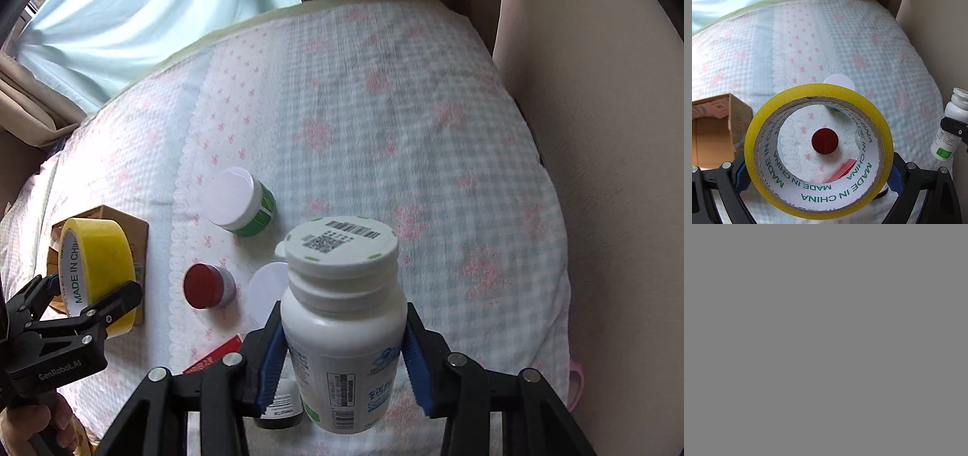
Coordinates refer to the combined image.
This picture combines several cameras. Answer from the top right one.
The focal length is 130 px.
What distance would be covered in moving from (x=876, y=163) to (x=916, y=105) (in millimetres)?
330

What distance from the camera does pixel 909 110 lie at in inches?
12.56

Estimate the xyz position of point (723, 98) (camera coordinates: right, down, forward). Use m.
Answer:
(-0.208, -0.022, 0.197)

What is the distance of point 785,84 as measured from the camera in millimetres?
307

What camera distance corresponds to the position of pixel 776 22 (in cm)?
35.8

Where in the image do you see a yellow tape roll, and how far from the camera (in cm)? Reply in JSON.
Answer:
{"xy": [768, 124], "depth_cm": 7.4}

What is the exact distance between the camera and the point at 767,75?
1.010 feet

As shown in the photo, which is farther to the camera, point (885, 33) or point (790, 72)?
point (885, 33)

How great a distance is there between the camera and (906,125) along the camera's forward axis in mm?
308

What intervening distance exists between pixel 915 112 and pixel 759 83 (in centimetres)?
43.1

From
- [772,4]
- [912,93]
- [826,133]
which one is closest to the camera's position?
[826,133]

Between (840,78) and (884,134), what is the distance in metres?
0.212

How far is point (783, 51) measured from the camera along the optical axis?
33.0 cm

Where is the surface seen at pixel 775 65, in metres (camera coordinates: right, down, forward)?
(-0.145, -0.123, 0.316)

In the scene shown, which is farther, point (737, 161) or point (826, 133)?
point (826, 133)

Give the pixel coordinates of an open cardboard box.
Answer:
[698, 135]

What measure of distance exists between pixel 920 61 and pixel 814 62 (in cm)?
39.3

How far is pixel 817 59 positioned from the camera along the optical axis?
333mm

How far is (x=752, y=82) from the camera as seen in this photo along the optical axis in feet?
0.980
